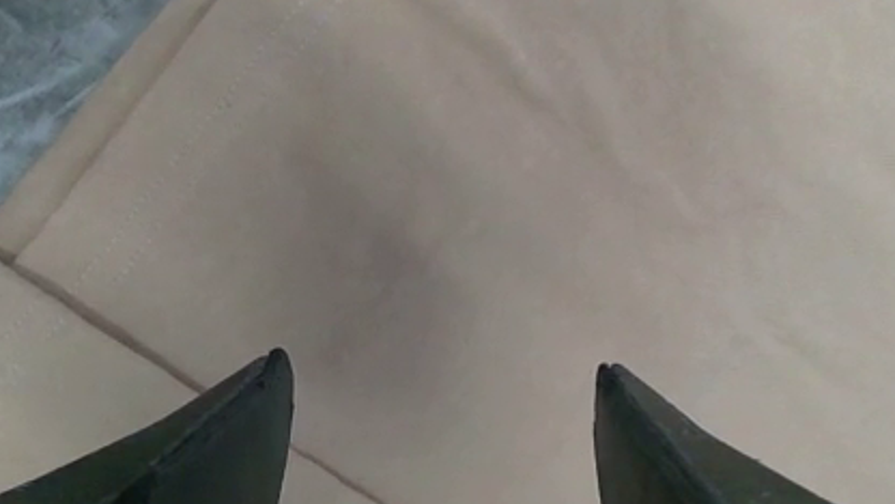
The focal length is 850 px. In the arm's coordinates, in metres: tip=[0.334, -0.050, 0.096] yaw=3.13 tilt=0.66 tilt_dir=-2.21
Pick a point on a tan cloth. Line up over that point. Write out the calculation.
Tan cloth: pixel (575, 80)
Spot straight below the gripper: (322, 239)
Offset right in the image ≈ 0.073 m
Offset up in the image ≈ 0.038 m
Image right, in the arm's axes = (cos(yaw), sin(yaw)) = (cos(3.13), sin(3.13)) = (-1.000, 0.012)
Image up, in the arm's axes = (-sin(yaw), cos(yaw)) = (-0.012, -1.000)
Move = offset right × image right + offset up × image up = 0.073 × (-1.000, 0.012) + 0.038 × (-0.012, -1.000) = (-0.073, -0.037) m
Goal = tip + move = (0.334, -0.050) + (-0.073, -0.037) = (0.261, -0.087) m
Distance to move = √((-0.073)² + (-0.037)²) = 0.082 m
Lined up before moving (within 0.02 m)? 0.082 ≥ 0.02, so no
